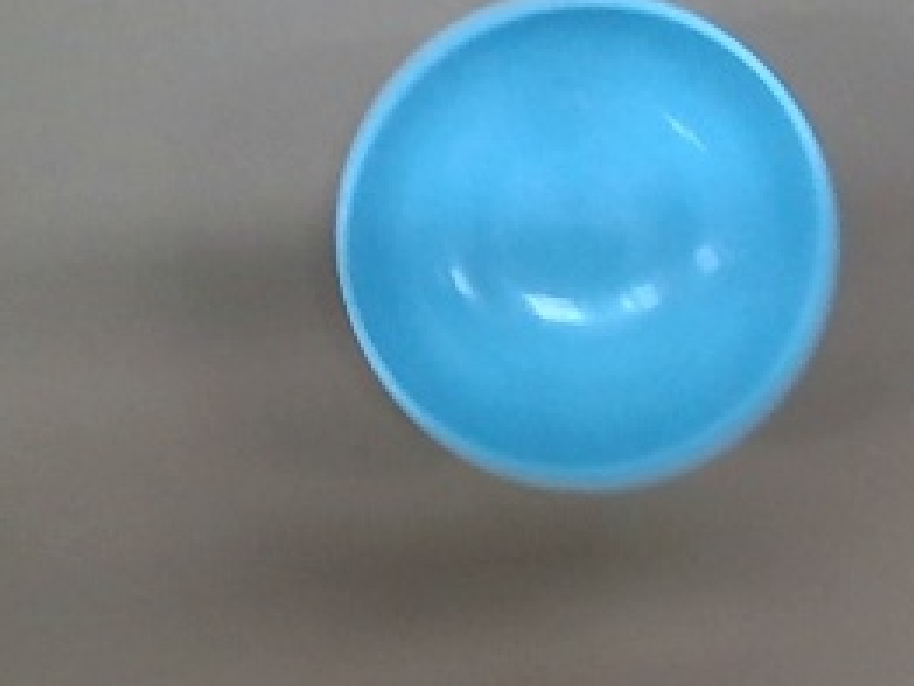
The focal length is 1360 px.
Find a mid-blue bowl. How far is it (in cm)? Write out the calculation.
Location: (583, 232)
Endpoints: (334, 241), (838, 241)
Size in pixels = 838 - 334 = 504 px
Real size ≈ 13.6 cm
Distance = focal length * real size / size in pixels = 1360 * 13.6 / 504 = 36.7 cm
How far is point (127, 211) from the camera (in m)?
0.41
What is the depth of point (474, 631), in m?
0.46
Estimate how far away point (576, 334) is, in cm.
41.0
